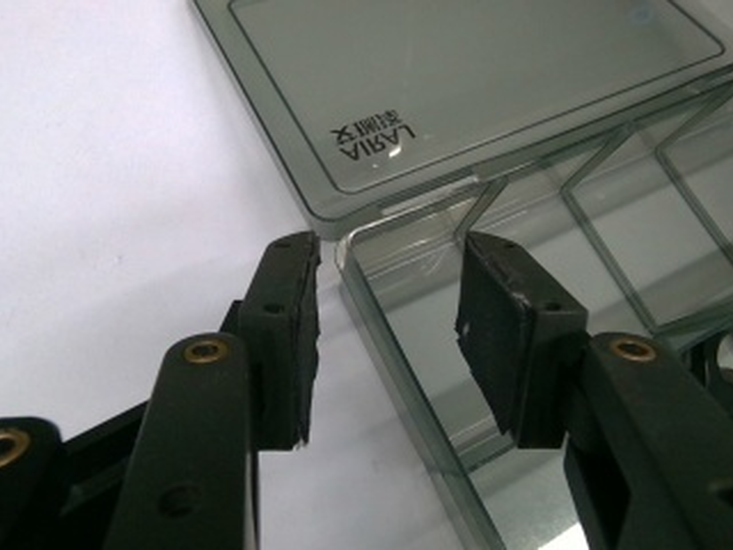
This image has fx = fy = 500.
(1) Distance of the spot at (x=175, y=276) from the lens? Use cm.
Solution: 16.1
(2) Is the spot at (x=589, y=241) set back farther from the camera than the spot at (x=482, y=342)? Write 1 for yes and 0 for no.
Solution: 1
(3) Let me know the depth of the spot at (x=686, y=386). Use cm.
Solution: 6.5
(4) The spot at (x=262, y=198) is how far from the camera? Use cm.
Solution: 17.5
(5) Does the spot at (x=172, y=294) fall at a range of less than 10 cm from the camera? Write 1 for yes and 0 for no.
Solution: 0
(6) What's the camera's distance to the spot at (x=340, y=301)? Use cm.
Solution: 16.6
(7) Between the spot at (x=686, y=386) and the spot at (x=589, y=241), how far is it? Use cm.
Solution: 13.0
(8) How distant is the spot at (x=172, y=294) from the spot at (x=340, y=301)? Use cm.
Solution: 5.4
